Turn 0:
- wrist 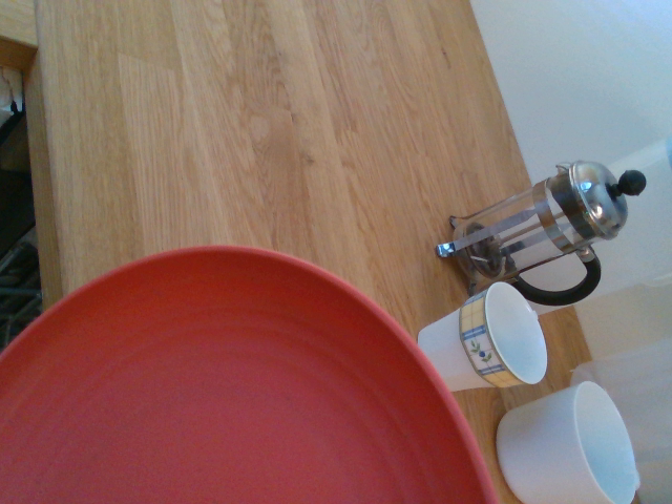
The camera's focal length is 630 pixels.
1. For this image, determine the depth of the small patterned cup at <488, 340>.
44.3 centimeters
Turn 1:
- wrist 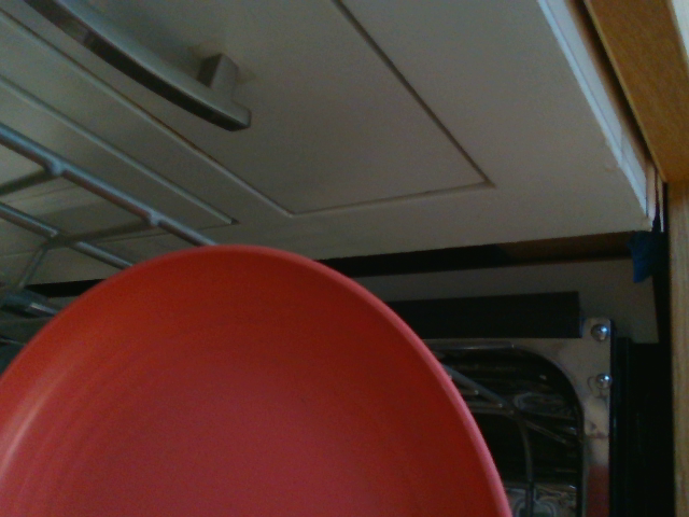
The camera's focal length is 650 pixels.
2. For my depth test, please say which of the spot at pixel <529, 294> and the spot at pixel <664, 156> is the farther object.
the spot at pixel <529, 294>
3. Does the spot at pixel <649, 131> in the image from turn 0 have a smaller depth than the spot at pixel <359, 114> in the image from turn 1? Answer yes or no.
no
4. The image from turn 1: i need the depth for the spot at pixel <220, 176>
35.9 centimeters
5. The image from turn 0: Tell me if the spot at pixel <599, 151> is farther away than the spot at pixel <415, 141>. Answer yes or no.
yes
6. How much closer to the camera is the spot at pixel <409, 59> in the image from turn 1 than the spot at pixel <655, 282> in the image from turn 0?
44.2 centimeters
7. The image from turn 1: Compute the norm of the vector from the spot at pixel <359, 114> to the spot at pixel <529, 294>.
16.7 centimeters
